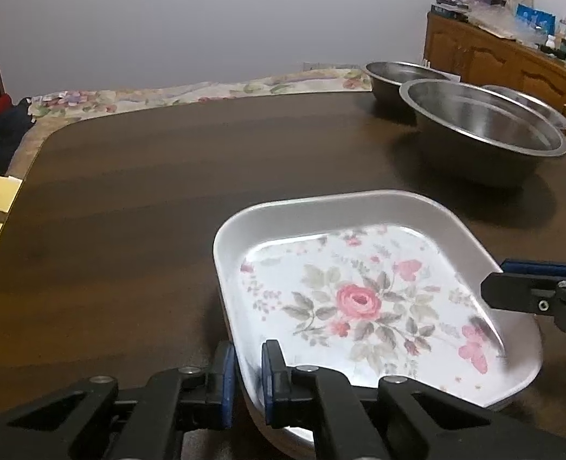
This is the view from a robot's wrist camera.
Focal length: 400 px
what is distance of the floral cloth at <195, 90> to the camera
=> Close to 1335 mm.
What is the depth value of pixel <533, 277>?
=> I'd say 164 mm.
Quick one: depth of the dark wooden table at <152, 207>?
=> 296 mm or so.
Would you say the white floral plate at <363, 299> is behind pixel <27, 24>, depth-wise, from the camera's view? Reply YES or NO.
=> NO
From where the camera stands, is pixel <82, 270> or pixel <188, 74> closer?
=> I'd say pixel <82, 270>.
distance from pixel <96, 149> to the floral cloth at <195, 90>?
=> My estimate is 1045 mm.
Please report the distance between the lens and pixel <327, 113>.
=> I'd estimate 458 mm.
